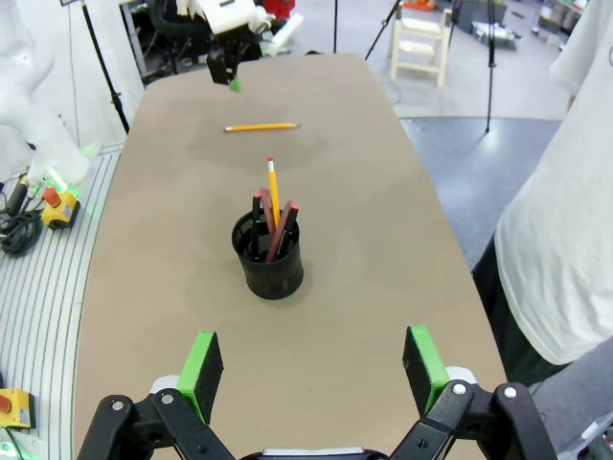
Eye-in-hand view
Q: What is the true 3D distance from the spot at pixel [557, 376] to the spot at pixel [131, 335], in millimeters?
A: 1609 mm
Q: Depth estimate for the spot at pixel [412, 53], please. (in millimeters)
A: 2458 mm
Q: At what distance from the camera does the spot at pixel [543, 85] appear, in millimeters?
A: 2543 mm
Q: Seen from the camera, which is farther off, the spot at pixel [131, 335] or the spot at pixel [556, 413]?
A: The spot at pixel [556, 413]
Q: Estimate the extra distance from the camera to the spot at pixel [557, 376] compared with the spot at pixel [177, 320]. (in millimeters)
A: 713 mm
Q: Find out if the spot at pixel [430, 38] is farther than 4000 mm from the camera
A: No
